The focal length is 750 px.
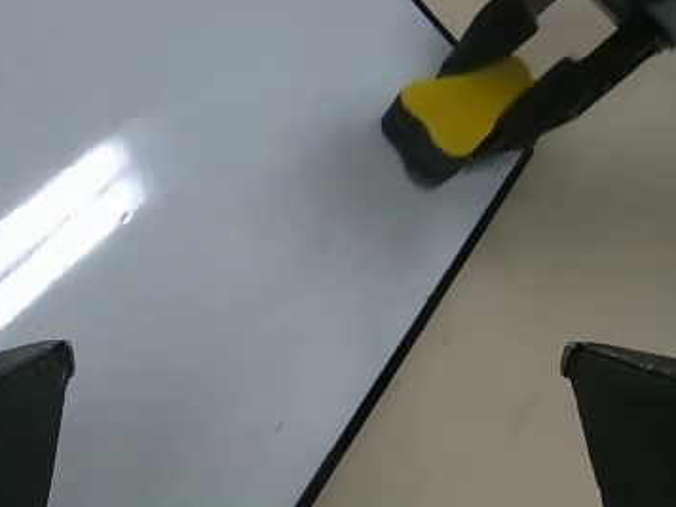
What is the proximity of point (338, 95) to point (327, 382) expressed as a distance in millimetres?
115

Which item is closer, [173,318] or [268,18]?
[173,318]

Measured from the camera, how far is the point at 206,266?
233mm

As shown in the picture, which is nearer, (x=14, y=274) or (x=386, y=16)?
(x=14, y=274)

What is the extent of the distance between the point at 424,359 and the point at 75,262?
4.95 inches

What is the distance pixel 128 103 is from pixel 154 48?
0.026m

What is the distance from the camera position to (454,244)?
298 mm

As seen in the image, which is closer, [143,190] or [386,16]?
[143,190]

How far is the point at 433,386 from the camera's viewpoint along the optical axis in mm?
259

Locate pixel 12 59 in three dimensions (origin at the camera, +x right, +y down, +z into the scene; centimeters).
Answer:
(-9.8, -5.8, 21.9)

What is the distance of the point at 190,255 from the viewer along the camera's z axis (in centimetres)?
23.1

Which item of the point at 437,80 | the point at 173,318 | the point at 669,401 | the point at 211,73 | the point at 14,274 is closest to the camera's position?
the point at 669,401

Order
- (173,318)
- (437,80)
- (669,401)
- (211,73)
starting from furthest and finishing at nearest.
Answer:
(437,80)
(211,73)
(173,318)
(669,401)

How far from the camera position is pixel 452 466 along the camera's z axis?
0.236m

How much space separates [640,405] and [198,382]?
0.150 m

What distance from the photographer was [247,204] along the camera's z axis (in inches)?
9.88

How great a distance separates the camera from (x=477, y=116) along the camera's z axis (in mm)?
292

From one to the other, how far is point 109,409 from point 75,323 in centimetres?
2.6

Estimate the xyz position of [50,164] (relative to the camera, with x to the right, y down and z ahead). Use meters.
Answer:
(-0.085, -0.026, 0.215)

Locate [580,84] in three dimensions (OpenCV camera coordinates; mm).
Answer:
(85, -60, 280)

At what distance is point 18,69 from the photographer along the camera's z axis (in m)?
0.220

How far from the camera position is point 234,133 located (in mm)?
259

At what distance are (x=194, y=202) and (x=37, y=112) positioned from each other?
55 millimetres
